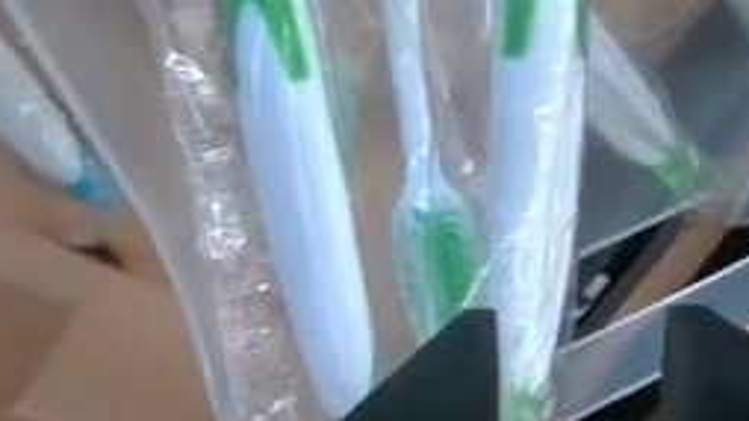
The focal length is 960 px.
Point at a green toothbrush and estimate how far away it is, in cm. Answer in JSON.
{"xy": [293, 151], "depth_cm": 13.0}
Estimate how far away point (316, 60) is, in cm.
13.1
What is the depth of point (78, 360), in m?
0.21
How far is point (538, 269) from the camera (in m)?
0.13
